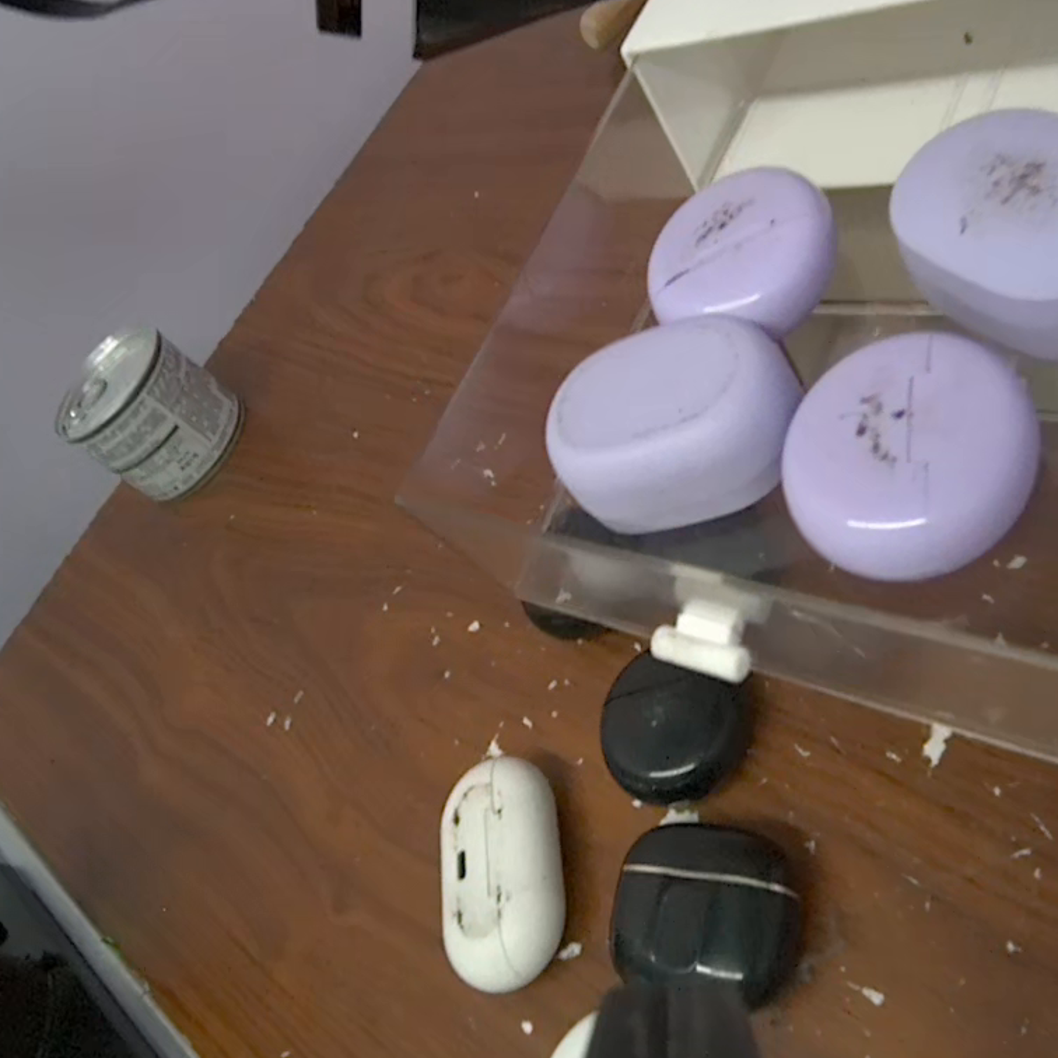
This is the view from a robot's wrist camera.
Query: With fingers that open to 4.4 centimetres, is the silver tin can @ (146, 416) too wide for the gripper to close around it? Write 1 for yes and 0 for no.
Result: 1
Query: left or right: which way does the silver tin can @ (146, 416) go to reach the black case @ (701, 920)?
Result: right
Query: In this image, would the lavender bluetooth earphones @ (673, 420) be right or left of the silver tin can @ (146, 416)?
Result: right
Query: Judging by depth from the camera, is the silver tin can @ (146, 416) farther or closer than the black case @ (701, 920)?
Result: farther
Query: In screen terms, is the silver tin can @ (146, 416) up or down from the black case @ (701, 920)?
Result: up
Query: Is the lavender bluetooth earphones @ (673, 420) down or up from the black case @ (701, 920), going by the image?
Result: up
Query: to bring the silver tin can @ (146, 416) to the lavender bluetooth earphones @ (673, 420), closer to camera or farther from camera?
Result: closer
